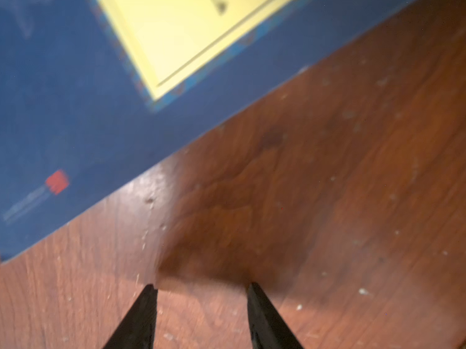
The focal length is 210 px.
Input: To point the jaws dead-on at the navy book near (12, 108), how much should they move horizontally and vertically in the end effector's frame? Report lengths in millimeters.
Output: 66 mm to the left / 76 mm up
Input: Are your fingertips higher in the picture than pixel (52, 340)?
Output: yes
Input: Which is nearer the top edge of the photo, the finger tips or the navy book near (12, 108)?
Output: the navy book near (12, 108)
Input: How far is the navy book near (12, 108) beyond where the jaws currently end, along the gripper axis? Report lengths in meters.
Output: approx. 0.009 m
